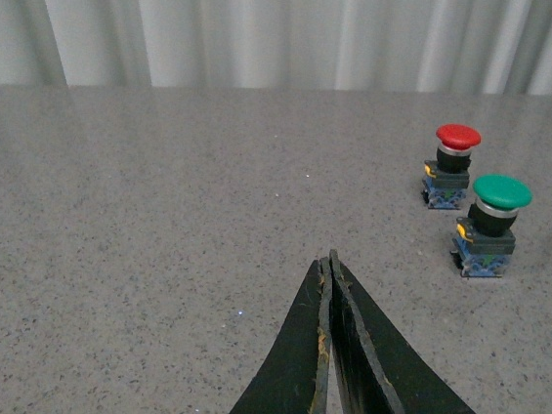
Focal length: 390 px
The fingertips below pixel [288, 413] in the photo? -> no
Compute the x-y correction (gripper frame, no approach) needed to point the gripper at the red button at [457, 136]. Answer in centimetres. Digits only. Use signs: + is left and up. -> -14.2, -6.7
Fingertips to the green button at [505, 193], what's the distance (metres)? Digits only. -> 0.223
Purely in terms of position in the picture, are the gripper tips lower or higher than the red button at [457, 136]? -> lower
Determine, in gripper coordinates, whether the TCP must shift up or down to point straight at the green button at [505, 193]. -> down
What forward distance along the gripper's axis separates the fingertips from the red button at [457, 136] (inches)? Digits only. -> 9.4
